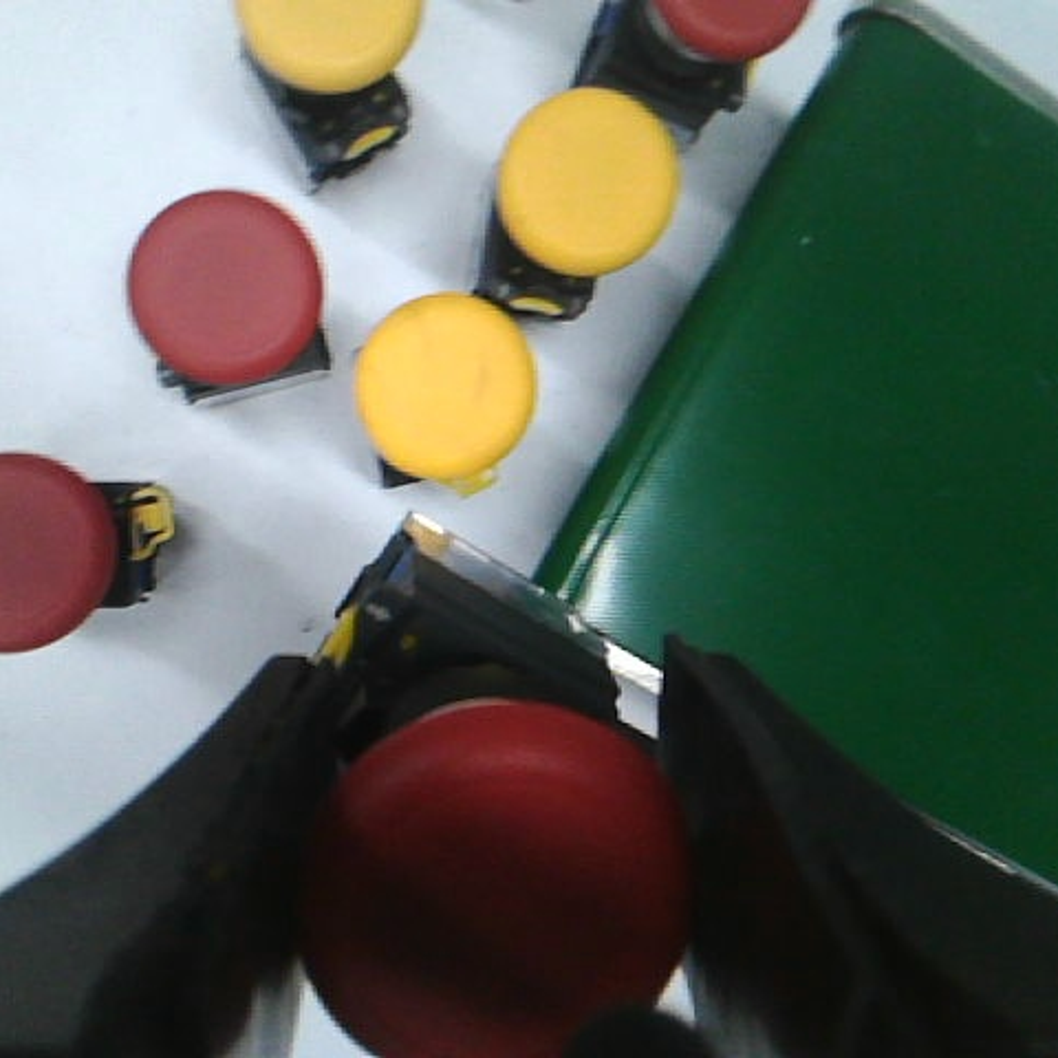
A mislabeled point sits on the glossy red button seen at column 14, row 541 although it was supposed to mark the yellow button seen at column 587, row 181. Is the mistake an offset to the left or right?
left
In a mirror-image copy of this picture, where would the yellow button seen at column 587, row 181 be relative to the glossy red button seen at column 14, row 541: right or left?
left
